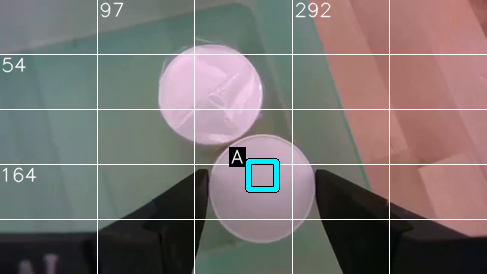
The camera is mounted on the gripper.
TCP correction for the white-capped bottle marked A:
0.002 m to the left and 0.006 m up
